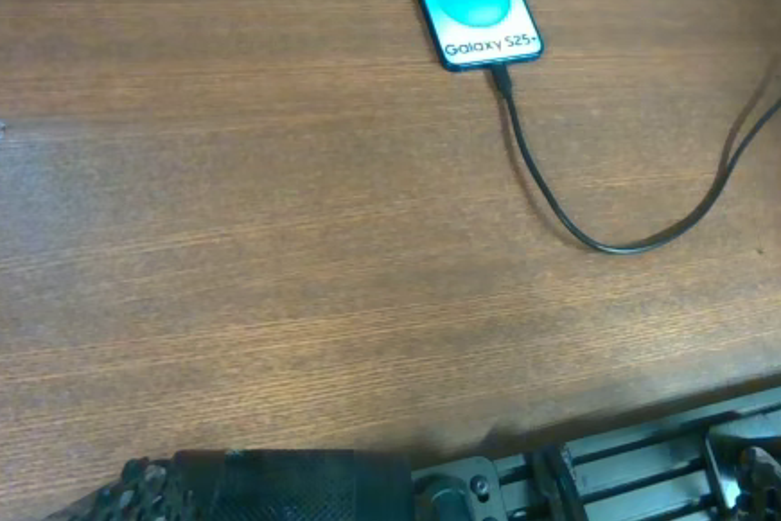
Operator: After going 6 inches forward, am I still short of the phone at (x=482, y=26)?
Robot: Yes.
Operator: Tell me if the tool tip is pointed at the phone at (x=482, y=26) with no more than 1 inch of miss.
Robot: No.
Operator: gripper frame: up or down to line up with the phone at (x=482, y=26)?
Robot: Up.
